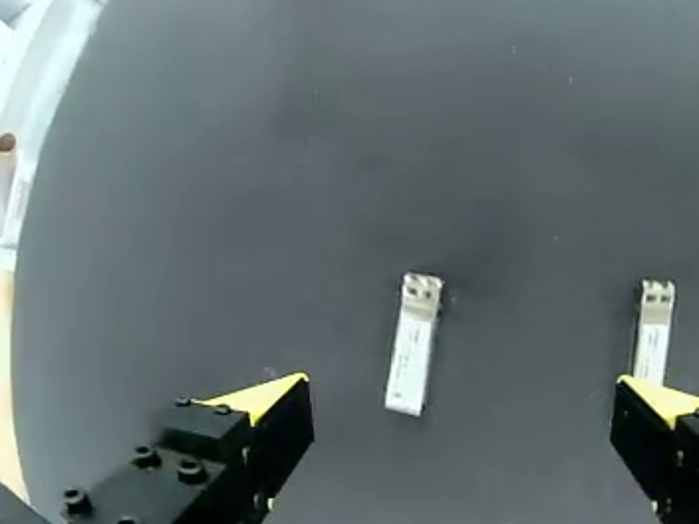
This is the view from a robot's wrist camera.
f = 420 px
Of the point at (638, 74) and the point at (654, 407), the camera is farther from the point at (638, 74).
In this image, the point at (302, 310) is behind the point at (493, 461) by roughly 38 millimetres.
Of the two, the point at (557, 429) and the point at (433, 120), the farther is the point at (433, 120).
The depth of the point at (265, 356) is 189 millimetres.
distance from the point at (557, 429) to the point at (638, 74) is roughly 163 millimetres
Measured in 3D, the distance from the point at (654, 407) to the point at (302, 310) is 144 millimetres.
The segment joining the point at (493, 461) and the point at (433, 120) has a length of 149 millimetres.
